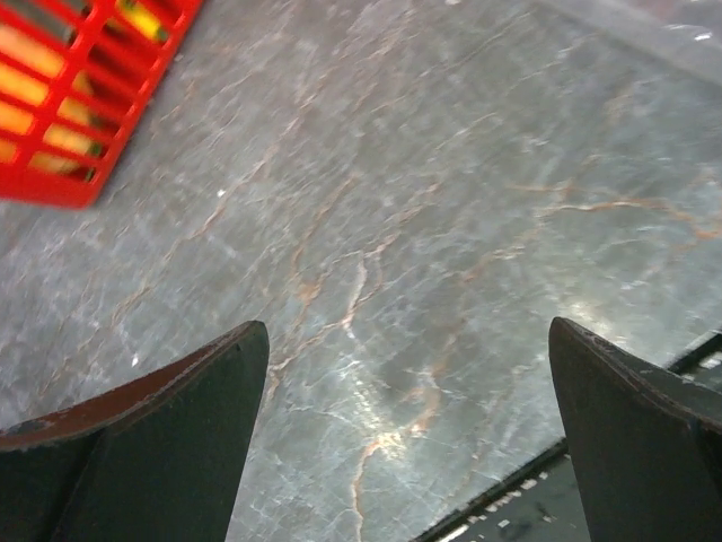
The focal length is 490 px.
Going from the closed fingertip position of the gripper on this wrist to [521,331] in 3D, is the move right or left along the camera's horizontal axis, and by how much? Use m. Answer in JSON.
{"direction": "right", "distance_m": 0.067}

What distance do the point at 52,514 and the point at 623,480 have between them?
0.315 ft

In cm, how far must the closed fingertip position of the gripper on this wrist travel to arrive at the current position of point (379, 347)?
10.8

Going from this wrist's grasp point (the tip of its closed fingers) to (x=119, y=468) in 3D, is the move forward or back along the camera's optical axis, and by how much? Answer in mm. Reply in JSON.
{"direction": "back", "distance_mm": 70}

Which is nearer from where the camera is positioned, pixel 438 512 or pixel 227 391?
pixel 227 391

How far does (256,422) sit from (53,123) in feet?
0.57

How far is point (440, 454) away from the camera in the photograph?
241mm

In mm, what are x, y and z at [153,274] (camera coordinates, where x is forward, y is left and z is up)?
(288, 116, -2)

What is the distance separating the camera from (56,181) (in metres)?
0.26

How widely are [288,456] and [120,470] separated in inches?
7.52

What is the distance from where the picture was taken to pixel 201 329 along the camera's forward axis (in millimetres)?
278

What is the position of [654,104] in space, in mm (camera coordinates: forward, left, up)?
(237, -153, 87)

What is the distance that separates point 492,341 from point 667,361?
0.09m

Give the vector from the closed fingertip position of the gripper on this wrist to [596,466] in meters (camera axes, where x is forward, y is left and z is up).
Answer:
(-0.042, -0.040, -0.026)

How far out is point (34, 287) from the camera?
0.999 ft

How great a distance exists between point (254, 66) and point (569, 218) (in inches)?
7.80

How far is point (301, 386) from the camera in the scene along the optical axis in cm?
26.1

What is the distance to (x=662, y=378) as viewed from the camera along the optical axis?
92mm

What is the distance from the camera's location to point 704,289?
0.22 metres

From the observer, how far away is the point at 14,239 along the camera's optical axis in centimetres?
31.2

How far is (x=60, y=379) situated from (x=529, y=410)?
0.26m

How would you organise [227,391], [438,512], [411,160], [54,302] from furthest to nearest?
[54,302] > [411,160] > [438,512] > [227,391]

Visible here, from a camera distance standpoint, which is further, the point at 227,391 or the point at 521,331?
the point at 521,331

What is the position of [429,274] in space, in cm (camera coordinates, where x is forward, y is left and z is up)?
(25.3, -3.6, -0.2)

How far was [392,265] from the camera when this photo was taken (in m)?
0.26

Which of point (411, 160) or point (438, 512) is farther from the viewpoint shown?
point (411, 160)

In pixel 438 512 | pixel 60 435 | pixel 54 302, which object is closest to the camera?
pixel 60 435
